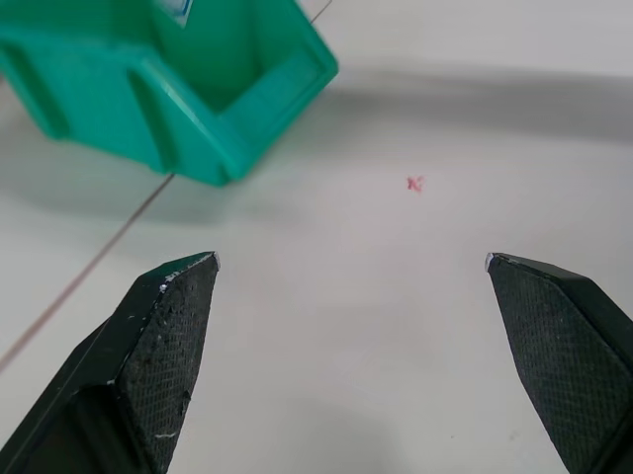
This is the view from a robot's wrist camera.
**Give me the depth of point (183, 391).**
Its depth is about 8 centimeters.

**Determine whether point (224, 142) or point (89, 391) is closer to the camera.**
Point (89, 391) is in front.

**Point (183, 391) and point (224, 142): distance?**
My estimate is 13 centimeters.

**Along the viewing direction, how far away is point (163, 174)?**
Looks like 23 centimeters.

**Point (404, 458) closer than 7.6 centimeters to the lens? Reply YES or NO.**
NO.

**Can you tell if point (25, 320) is more than 7.7 centimeters away from the camera? Reply YES or NO.**
YES.

